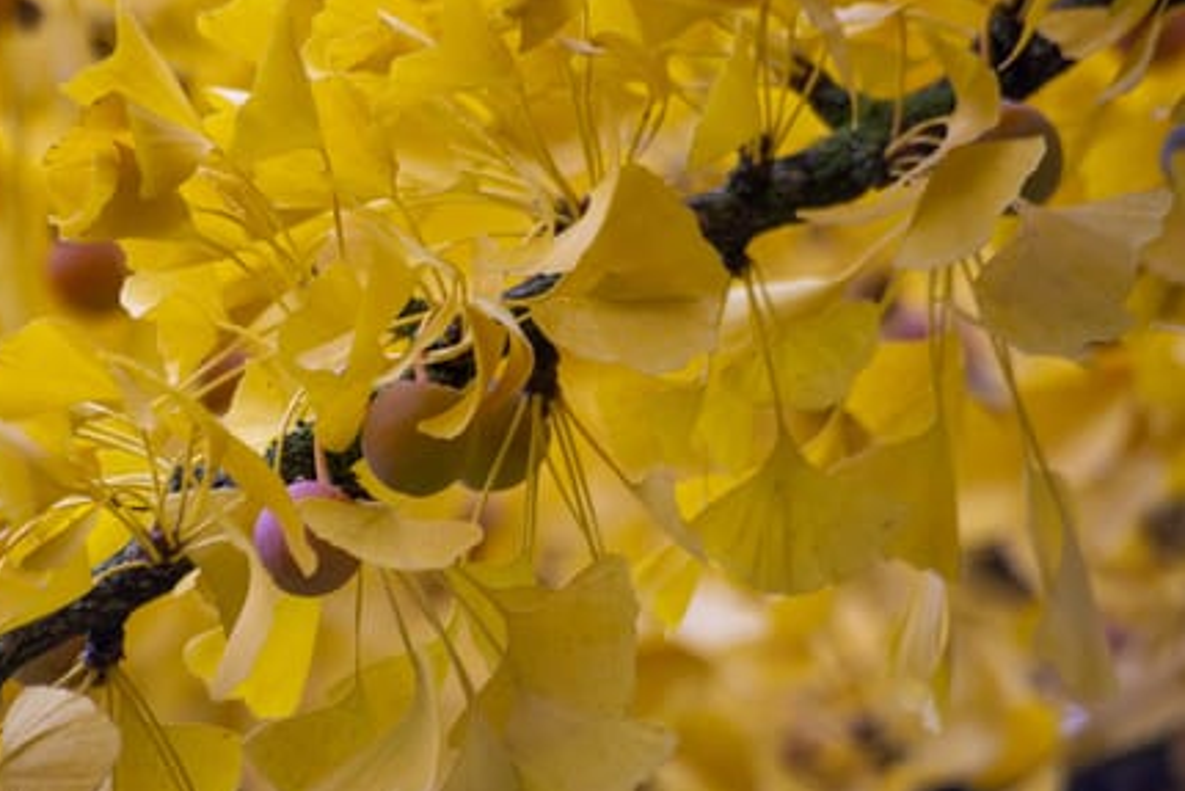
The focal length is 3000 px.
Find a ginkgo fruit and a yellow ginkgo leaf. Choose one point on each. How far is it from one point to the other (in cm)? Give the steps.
Ginkgo fruit: at (409, 439), depth: about 59.5 cm
Yellow ginkgo leaf: at (1067, 593), depth: about 68.0 cm
Gap in the image plane: about 15.2 cm
Depth gap = 68.0 - 59.5 = 8.5 cm
Straight-line distance = sqrt(gap in the image plane^2 + depth gap^2) = sqrt(15.2^2 + 8.5^2) = 17.4 cm
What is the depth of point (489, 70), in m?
0.60
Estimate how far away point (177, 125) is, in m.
0.60
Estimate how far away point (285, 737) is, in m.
0.62
